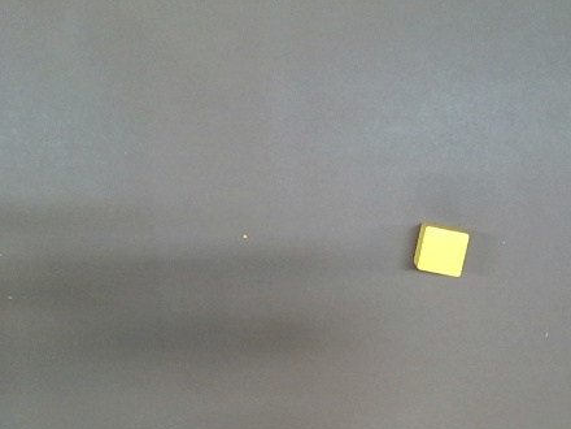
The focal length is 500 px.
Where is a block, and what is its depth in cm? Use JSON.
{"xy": [443, 250], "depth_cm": 56.2}
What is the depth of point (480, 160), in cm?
58.6
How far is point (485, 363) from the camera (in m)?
0.629
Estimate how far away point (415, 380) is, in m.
0.636
